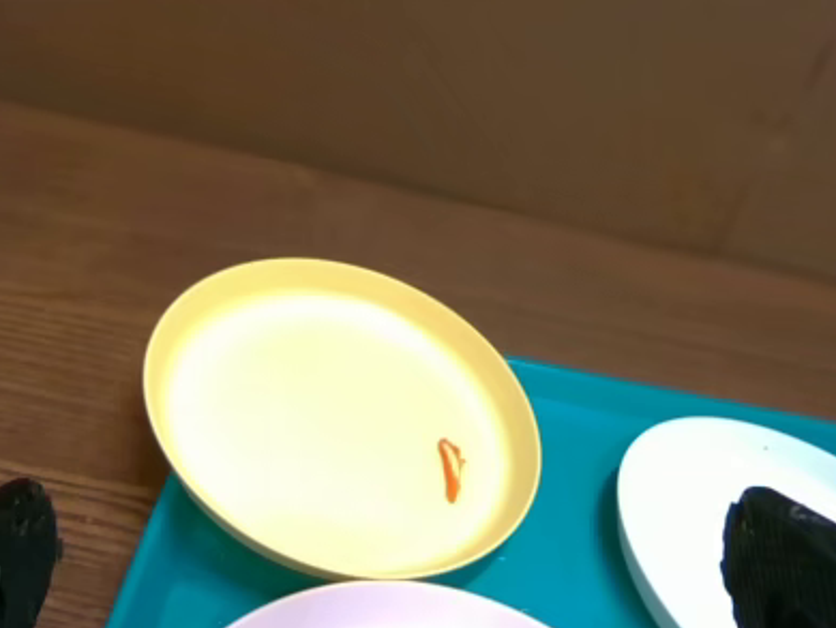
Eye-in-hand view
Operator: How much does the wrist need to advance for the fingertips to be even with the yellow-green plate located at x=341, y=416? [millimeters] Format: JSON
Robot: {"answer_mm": 199}
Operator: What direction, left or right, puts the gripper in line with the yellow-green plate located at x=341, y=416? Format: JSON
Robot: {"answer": "left"}
